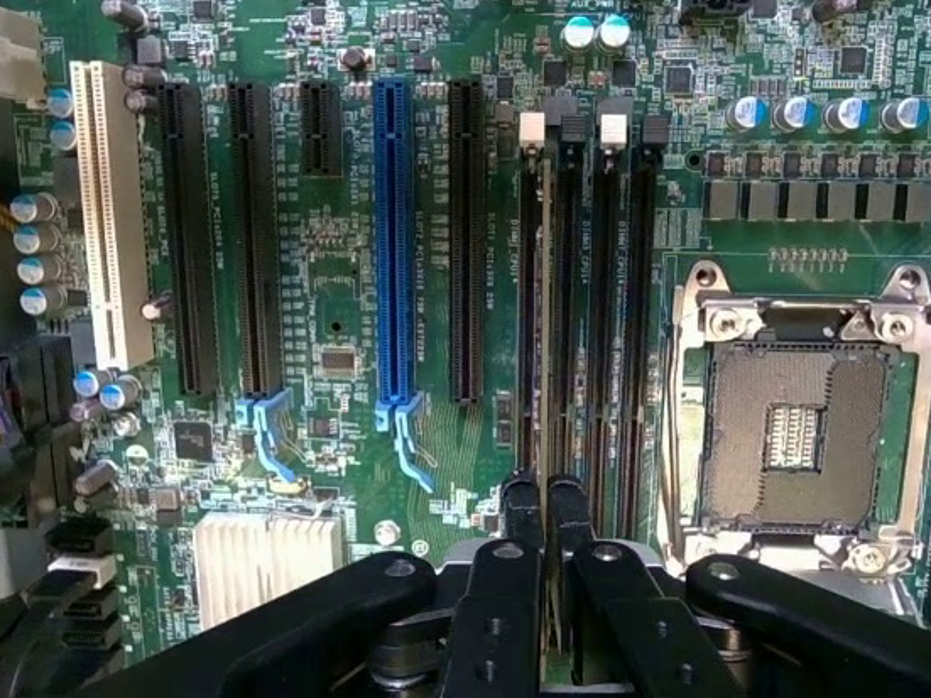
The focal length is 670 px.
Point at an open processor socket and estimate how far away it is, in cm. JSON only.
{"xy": [796, 430], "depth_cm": 19.2}
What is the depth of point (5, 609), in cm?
21.2
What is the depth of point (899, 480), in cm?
19.4
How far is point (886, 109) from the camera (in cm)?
17.7
